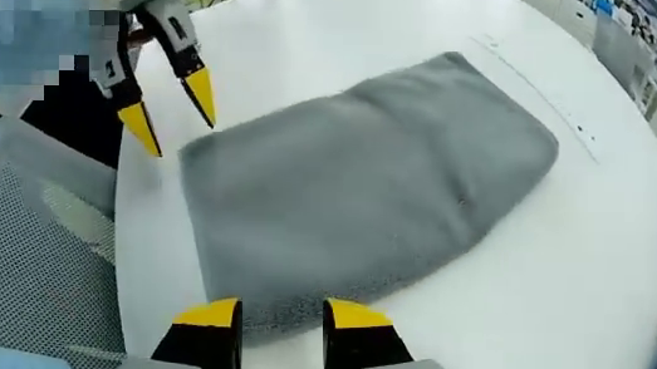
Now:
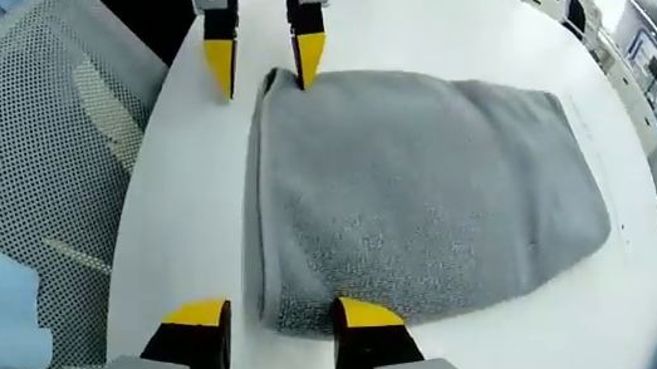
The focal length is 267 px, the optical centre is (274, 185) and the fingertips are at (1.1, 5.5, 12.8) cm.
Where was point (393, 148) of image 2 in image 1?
[301, 177]
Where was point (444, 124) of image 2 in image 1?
[342, 136]
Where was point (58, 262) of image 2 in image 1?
[80, 360]
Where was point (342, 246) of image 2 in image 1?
[277, 271]
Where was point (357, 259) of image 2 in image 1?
[292, 276]
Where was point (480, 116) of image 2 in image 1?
[377, 110]
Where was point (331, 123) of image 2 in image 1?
[243, 176]
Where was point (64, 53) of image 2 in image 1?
[31, 182]
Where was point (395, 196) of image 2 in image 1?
[314, 215]
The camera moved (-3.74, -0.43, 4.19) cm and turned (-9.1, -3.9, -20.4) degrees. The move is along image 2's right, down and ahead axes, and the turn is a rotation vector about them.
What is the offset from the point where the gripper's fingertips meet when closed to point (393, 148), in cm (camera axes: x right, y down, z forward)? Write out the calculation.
Same point in image 1: (301, 177)
Lens distortion: too large to triangulate
Depth by eye ≈ 16.5 cm
Right of the camera ≈ 8.0 cm
Down from the camera ≈ -2.4 cm
From the fingertips = (right, down, depth) − fingertips = (8.0, -2.4, 16.5) − (1.1, 5.5, 12.8) = (6.9, -7.9, 3.7) cm
Between the fingers? no
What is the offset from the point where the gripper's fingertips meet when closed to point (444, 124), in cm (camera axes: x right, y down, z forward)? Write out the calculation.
Same point in image 1: (342, 136)
Lens distortion: too large to triangulate
Depth by eye ≈ 17.0 cm
Right of the camera ≈ 13.0 cm
Down from the camera ≈ -4.6 cm
From the fingertips = (right, down, depth) − fingertips = (13.0, -4.6, 17.0) − (1.1, 5.5, 12.8) = (11.9, -10.1, 4.2) cm
Between the fingers? no
